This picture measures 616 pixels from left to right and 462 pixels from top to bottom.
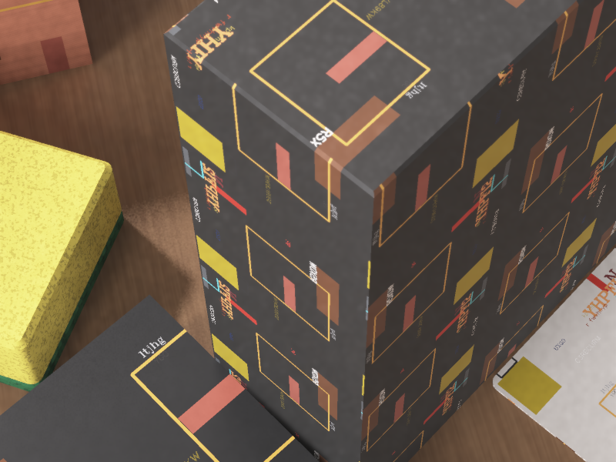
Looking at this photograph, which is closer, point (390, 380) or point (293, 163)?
point (293, 163)

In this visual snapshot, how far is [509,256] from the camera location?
408 mm

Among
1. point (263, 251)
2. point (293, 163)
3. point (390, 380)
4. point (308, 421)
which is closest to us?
point (293, 163)

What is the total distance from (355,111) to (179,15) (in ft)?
0.884

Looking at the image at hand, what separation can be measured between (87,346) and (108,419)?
2.6 cm

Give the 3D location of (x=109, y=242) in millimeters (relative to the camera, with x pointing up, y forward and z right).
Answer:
(-4, 506, -68)

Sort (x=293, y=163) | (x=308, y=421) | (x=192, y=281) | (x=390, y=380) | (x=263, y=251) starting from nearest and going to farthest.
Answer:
1. (x=293, y=163)
2. (x=263, y=251)
3. (x=390, y=380)
4. (x=308, y=421)
5. (x=192, y=281)

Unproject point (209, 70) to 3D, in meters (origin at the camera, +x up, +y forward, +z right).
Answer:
(0.034, 0.312, -0.021)

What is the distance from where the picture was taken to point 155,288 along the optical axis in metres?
0.503

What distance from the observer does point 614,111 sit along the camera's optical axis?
0.398 meters

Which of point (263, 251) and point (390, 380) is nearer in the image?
point (263, 251)

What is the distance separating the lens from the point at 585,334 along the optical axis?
492mm

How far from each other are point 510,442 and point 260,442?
0.278 ft

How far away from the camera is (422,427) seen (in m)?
0.456

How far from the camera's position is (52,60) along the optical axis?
54.2 centimetres

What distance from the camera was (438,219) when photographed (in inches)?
13.27

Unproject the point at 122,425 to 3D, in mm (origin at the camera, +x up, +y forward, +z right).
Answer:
(-59, 448, -57)

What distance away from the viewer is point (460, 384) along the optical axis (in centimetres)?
46.0

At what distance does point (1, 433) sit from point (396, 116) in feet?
0.657

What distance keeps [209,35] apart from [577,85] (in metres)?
0.096

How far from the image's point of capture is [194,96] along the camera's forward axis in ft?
1.074

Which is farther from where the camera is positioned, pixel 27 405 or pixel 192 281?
pixel 192 281

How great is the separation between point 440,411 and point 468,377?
1.4 cm
